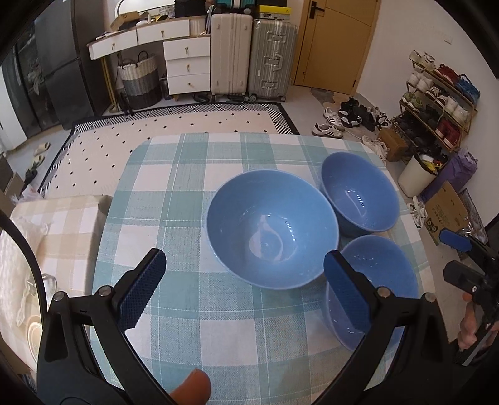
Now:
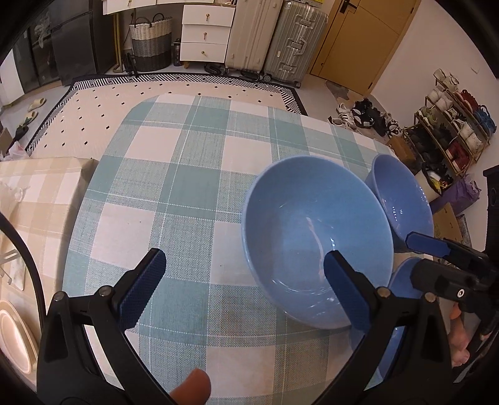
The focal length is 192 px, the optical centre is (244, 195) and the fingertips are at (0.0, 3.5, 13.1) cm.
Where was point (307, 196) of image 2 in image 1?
[267, 200]
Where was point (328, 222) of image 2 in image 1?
[287, 218]
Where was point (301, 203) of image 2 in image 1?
[263, 206]
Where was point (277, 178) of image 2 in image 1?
[233, 191]
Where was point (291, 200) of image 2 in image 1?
[254, 204]
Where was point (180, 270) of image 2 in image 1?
[178, 265]
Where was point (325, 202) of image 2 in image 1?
[280, 202]
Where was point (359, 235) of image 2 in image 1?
[311, 225]
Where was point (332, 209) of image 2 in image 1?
[287, 207]
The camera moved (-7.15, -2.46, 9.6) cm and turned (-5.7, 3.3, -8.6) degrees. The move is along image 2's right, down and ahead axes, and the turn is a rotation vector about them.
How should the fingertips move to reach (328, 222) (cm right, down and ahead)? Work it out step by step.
Same point in image 1: (287, 218)
Lens distortion: too large to triangulate
Depth by eye: about 27.6 cm
Right of the camera: about 13.0 cm
Down from the camera: about 4.1 cm
From the fingertips = (right, down, depth) - fingertips = (13.0, 4.1, 27.6) - (0.0, 3.5, 13.1) = (13.0, 0.6, 14.5) cm
Would closing now pinch that exact spot? no
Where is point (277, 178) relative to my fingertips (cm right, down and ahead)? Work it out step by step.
Same point in image 1: (233, 191)
Lens distortion: small
Corrected for the turn = (233, 191) rotated by (5.7, -3.3, 8.6) degrees = (224, 169)
Shift in x = 224 - 277 = -53 px
Pixels from centre = 224 - 244 = -20 px
Depth = (focal length * move right - pixels from centre * move ahead) / shift = (192 * (-7.15) - (-20) * 9.6) / (-53) = (-1372.8 - (-192)) / (-53) = -1180.8 / (-53) = 22.3 cm
Right of the camera = (x - centre x) * depth / focal length = (277 - 244) * 22.3 / 192 = 3.8 cm
Down from the camera = (y - centre y) * depth / focal length = (178 - 195) * 22.3 / 192 = -2.0 cm
From the fingertips = (right, down, depth) - fingertips = (3.8, -2.0, 22.3) - (0.0, 3.5, 13.1) = (3.8, -5.5, 9.2) cm
Would closing now pinch that exact spot? no
